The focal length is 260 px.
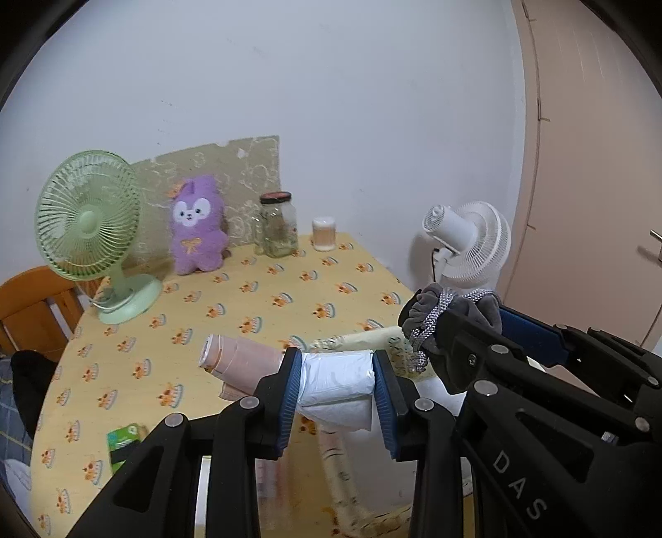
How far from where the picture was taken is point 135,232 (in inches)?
13.39

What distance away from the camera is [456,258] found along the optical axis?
28.01 inches

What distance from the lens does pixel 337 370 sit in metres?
0.113

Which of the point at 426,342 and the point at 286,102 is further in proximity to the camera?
the point at 286,102

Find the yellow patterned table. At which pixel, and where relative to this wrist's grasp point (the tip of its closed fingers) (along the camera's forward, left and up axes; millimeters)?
(257, 297), offset (308, 136, 20)

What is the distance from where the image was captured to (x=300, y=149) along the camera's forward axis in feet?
1.874

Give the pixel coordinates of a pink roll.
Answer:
(240, 360)

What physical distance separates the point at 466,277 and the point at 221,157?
73.4 cm

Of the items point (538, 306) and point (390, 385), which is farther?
point (538, 306)

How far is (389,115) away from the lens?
23.27 inches

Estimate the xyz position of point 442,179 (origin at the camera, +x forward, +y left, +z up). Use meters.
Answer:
(0.761, -0.374, 0.379)

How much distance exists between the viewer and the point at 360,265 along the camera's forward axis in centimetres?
53.6

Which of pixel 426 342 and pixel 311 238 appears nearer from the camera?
pixel 426 342

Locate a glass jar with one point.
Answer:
(277, 226)

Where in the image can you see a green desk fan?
[89,222]

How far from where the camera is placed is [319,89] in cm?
49.7

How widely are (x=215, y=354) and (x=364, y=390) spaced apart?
6.9cm

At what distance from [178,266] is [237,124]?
36.2 centimetres

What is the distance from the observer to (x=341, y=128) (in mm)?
575

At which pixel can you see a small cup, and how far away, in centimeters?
(323, 234), 58.3 centimeters

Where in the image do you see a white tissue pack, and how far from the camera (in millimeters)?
(336,387), 107 millimeters

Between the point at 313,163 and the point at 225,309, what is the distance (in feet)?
1.406

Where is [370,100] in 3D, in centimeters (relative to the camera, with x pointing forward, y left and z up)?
(55.1, -9.8, 51.6)
